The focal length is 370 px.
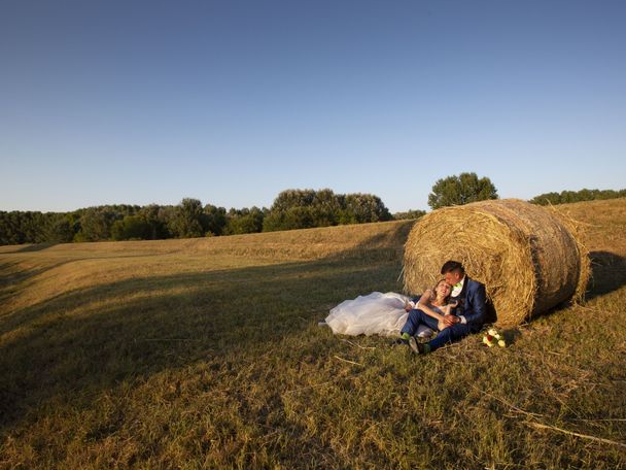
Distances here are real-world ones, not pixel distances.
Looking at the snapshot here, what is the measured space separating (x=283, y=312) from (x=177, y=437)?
4.27m

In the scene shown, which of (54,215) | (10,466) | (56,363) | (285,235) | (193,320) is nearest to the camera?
(10,466)

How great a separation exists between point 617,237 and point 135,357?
49.4ft

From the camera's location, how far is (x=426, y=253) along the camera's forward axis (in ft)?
26.0

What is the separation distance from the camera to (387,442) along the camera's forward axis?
3084 mm

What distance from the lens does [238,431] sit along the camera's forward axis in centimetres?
338

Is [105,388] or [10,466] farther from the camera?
[105,388]

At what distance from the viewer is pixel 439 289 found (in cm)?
650

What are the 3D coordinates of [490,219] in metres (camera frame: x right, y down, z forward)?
(3.15, -0.28, 6.51)

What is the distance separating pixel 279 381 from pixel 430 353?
2.19 meters

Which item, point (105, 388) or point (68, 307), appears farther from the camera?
point (68, 307)

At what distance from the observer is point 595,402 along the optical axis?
3652 mm

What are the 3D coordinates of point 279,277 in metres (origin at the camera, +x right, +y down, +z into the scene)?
(-1.18, 1.51, 12.92)

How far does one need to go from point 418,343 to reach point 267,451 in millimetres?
2712

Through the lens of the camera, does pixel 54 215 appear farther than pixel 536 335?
Yes

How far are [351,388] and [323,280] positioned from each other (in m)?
7.63

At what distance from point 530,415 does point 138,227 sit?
65.0 m

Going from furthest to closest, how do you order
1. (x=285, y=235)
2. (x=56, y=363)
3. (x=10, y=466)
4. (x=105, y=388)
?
1. (x=285, y=235)
2. (x=56, y=363)
3. (x=105, y=388)
4. (x=10, y=466)

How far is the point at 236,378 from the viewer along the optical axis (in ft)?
14.7

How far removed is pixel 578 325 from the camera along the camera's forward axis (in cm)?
594

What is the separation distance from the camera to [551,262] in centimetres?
635

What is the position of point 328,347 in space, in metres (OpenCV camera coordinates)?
(0.24, 1.67, 5.44)

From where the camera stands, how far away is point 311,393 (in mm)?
4053
